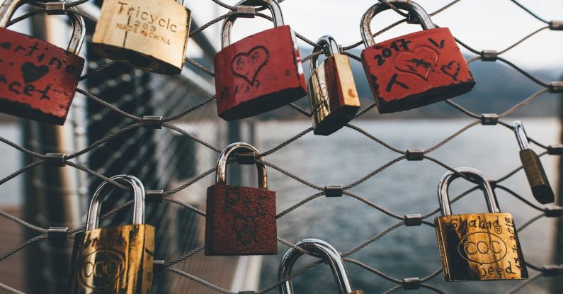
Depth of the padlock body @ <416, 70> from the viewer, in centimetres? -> Looks like 20.4 centimetres.
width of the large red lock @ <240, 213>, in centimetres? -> Around 3.4 centimetres across.
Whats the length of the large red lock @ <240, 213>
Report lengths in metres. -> That's around 0.056 metres.
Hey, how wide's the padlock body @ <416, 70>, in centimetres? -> That'd be about 5.0 centimetres.
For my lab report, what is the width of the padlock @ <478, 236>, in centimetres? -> Roughly 4.5 centimetres.
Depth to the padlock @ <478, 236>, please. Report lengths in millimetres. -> 224 millimetres, roughly.
